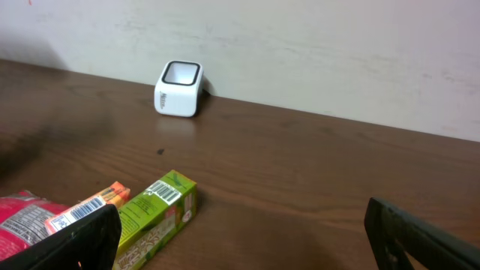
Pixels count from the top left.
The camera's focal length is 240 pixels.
<question>What is the position of the scanner expressed in the camera frame? Axes: x right, y up, z backward. Answer in centimetres.</question>
<answer>(-11.5, 8.8, -47.6)</answer>
